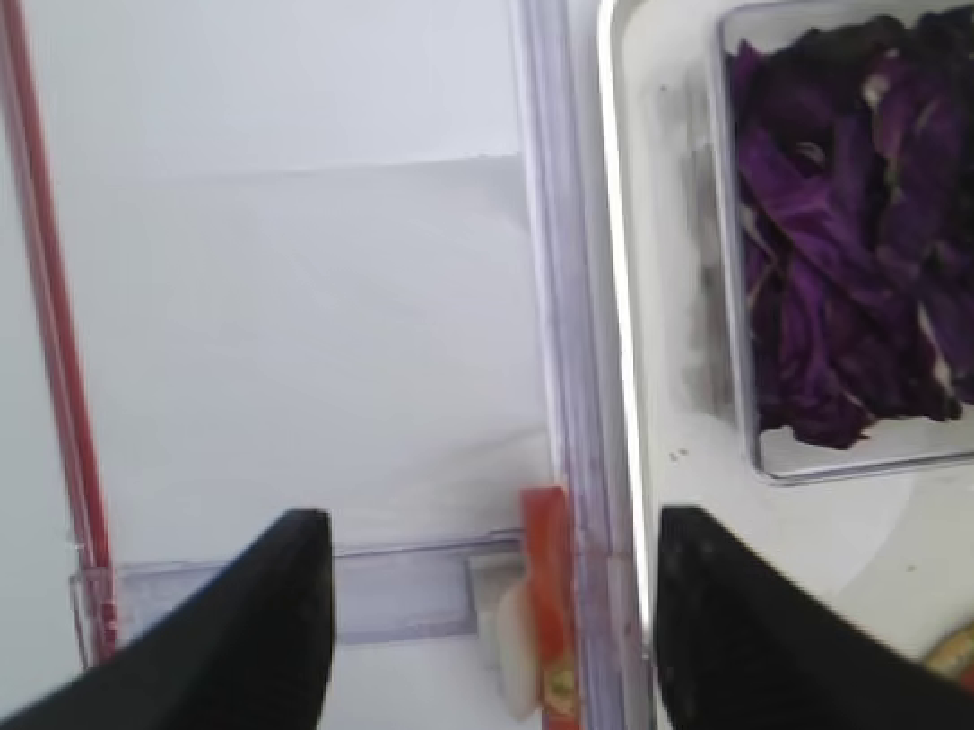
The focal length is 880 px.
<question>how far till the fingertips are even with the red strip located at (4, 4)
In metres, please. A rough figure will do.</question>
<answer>0.20 m</answer>
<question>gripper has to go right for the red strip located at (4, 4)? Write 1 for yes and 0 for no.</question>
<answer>0</answer>
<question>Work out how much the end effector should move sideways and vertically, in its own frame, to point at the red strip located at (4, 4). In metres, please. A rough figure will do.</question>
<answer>left by 0.15 m; up by 0.07 m</answer>
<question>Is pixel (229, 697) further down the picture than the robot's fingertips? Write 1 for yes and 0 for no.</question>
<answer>1</answer>
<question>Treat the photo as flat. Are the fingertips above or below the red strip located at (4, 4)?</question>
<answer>below</answer>
